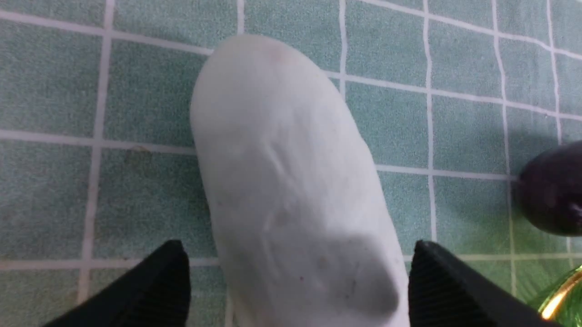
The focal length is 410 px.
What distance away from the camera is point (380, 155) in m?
0.19

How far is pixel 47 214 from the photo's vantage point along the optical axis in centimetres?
13.1

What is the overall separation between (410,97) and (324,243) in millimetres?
115

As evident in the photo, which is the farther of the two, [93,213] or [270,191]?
[93,213]

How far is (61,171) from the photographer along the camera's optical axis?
134mm

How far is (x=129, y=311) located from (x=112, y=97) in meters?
0.09

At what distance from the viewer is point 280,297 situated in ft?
0.37

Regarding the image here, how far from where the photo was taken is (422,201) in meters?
0.19

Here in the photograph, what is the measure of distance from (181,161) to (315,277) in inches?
2.71

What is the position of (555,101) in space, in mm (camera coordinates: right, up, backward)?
(158, 41, -247)

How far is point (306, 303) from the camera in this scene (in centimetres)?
11.2

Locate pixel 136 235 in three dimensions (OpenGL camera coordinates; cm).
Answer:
(-5.3, -2.3, -14.0)

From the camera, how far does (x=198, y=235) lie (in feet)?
0.49

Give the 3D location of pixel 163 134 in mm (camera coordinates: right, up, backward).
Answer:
(-47, 12, -150)

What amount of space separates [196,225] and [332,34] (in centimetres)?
10.5

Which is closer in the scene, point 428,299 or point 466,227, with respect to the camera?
point 428,299

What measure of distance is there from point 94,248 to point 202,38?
0.09m

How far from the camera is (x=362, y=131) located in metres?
0.19

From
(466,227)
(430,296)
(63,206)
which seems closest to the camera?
(430,296)

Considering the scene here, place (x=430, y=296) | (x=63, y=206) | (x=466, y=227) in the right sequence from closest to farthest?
(x=430, y=296) < (x=63, y=206) < (x=466, y=227)

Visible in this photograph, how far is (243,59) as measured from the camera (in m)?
0.12

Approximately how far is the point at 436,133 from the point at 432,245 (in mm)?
105

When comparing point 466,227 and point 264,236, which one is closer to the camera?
point 264,236
